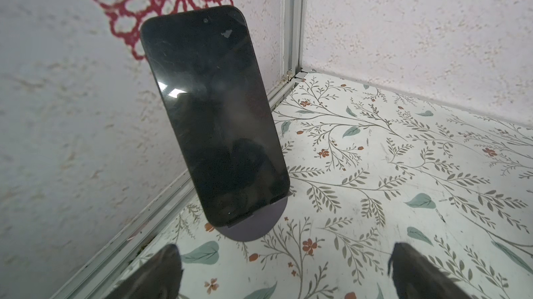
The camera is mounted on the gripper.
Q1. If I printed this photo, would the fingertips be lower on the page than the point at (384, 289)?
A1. No.

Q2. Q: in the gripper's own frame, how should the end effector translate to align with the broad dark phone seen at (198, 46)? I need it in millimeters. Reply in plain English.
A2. About 61 millimeters to the left and 66 millimeters up.

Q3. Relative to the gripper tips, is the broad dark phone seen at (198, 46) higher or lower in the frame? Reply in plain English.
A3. In the frame, the broad dark phone seen at (198, 46) appears higher than the gripper tips.

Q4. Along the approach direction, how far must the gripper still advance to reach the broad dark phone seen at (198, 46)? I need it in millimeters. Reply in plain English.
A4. Looks like 103 millimeters.

